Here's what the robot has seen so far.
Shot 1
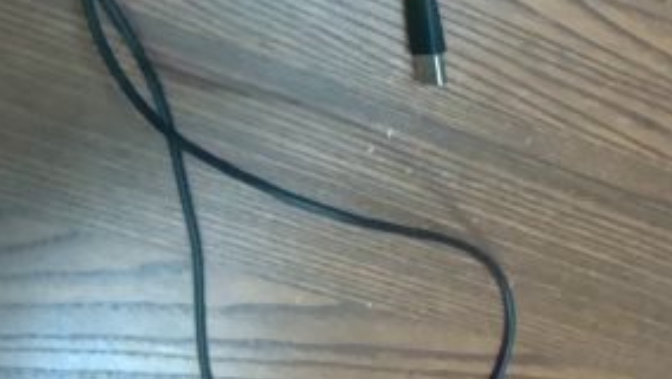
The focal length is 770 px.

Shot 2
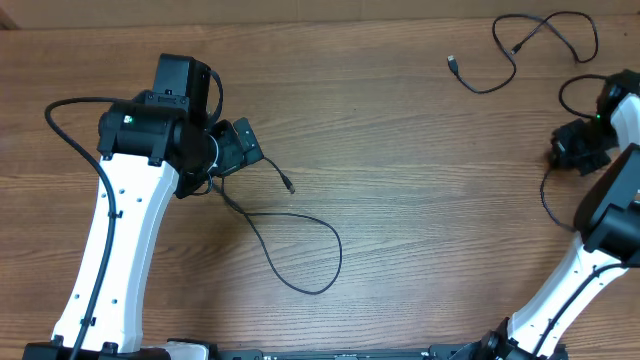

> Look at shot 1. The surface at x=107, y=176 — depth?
About 30.6 centimeters
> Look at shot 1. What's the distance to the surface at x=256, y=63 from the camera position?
About 30.3 centimeters
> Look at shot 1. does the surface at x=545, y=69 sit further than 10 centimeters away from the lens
Yep
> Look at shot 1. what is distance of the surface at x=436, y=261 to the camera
About 35.2 centimeters
